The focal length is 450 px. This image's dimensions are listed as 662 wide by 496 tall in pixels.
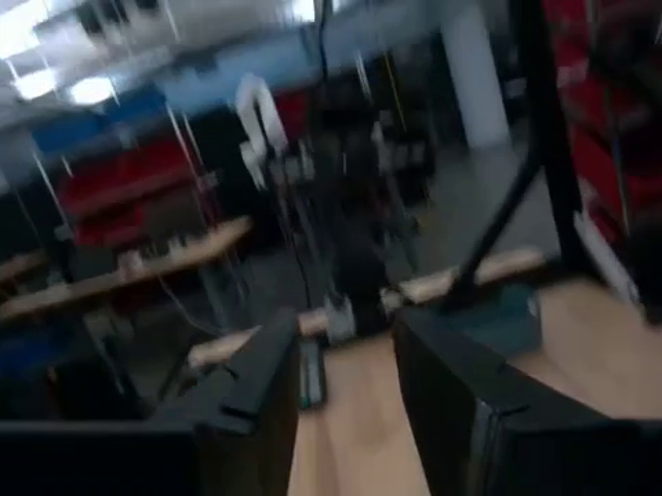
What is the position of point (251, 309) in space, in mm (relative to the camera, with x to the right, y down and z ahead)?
(-608, 467, 3367)

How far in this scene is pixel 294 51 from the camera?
13.131 feet

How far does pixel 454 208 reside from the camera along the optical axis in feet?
12.264

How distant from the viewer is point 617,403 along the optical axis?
0.491 meters

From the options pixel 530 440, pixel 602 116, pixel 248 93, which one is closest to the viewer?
pixel 530 440

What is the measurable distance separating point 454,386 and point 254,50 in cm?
431.2

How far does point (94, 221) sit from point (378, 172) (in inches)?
137.72

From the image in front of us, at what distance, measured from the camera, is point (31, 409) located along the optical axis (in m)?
2.343

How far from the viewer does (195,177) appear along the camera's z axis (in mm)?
3393

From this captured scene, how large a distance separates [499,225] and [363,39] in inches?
156.77

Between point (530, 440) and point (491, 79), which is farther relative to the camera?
point (491, 79)

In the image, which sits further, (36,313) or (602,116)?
(36,313)

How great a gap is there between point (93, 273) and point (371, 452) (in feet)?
8.968

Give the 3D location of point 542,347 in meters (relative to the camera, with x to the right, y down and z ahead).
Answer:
(0.284, 0.135, 0.619)

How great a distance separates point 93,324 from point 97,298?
209mm

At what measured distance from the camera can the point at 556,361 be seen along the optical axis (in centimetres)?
58.3

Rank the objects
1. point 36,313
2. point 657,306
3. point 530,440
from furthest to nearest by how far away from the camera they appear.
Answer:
1. point 36,313
2. point 657,306
3. point 530,440

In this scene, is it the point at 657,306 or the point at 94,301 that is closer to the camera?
the point at 657,306

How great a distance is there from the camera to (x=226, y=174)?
3.673 meters

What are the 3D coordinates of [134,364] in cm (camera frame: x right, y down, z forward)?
(-138.9, 82.2, 304.3)

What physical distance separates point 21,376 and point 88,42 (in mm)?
2836

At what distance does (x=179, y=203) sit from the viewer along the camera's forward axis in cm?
315.8

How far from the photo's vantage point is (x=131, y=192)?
3.378m
